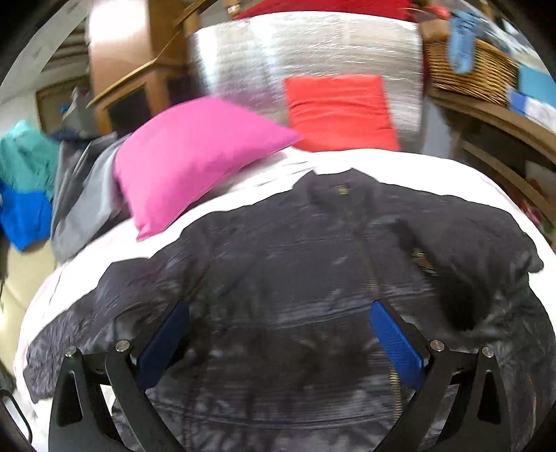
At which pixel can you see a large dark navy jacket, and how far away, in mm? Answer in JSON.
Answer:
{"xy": [313, 257], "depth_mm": 254}

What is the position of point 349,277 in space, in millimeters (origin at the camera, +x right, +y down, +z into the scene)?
(78, 42, 222)

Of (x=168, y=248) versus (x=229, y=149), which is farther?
(x=229, y=149)

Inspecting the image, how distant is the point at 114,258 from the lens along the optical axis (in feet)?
1.10

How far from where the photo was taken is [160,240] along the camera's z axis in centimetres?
34.9

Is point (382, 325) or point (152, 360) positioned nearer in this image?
point (152, 360)

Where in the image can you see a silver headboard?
[305,48]

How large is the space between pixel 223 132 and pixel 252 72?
0.58 metres

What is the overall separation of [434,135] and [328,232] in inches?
40.31

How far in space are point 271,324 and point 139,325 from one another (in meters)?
0.13

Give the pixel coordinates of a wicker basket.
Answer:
(491, 72)

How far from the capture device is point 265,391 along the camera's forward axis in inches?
5.62

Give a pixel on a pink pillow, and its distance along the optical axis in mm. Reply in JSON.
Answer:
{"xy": [187, 156], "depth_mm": 374}

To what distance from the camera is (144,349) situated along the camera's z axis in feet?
0.21

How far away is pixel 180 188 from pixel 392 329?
40.0 centimetres

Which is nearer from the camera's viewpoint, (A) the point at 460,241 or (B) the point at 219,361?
(B) the point at 219,361

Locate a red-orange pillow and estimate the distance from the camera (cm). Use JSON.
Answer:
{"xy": [341, 111], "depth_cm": 65.9}

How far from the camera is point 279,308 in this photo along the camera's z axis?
211 mm

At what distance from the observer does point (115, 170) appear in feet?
1.38

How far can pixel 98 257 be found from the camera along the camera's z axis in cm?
35.0

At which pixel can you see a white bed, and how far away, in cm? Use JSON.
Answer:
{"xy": [434, 174], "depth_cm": 44.5}

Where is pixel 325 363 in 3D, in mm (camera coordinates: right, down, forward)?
(40, 106, 156)

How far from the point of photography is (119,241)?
383mm
